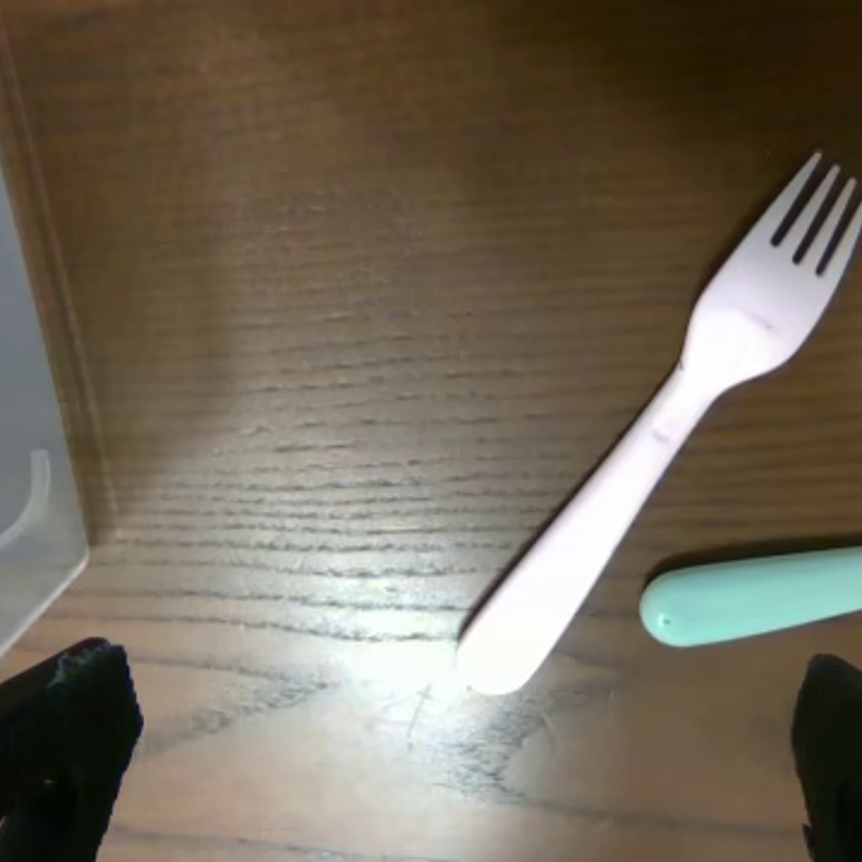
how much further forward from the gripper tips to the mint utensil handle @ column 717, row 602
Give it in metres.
Close to 0.096 metres.
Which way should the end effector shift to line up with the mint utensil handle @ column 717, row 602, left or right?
For the mint utensil handle @ column 717, row 602, it's right.
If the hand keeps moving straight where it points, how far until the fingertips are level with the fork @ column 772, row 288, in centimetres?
The fork @ column 772, row 288: 10.2 centimetres.
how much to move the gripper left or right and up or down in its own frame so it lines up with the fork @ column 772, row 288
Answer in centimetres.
The sideways and vertical offset from the gripper's axis to the fork @ column 772, row 288 is 7.2 centimetres to the right and 2.7 centimetres up.
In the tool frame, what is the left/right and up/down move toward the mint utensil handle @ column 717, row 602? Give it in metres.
Move the gripper 0.069 metres to the right and 0.056 metres down.
